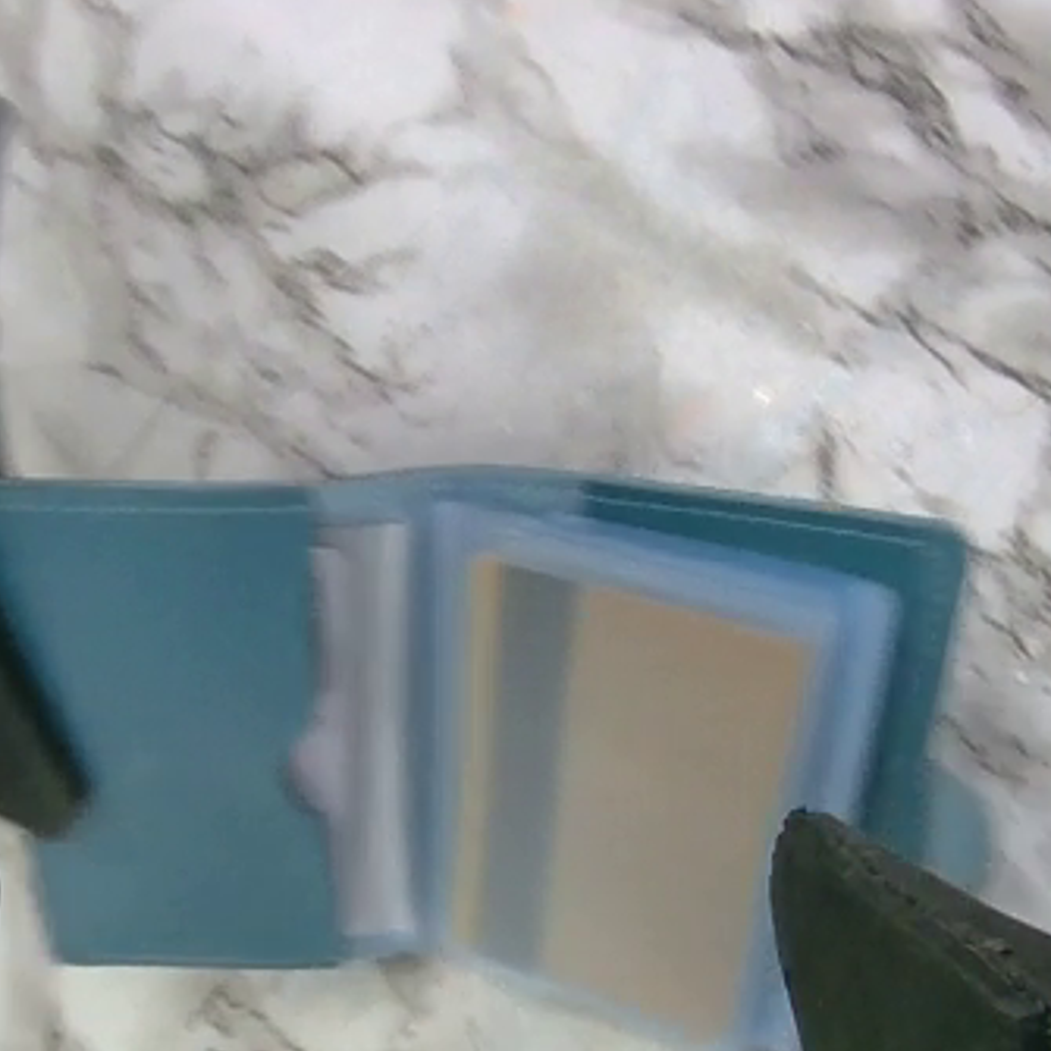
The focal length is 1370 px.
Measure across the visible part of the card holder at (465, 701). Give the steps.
Physical size ~ 16.3 cm
Opposite edges: (44, 688), (971, 804)
Size in pixels = sqrt((971 - 44)**2 + (804 - 688)**2) = 934 px
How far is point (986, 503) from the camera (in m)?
0.25
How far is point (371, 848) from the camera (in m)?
0.23
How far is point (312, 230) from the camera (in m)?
0.32
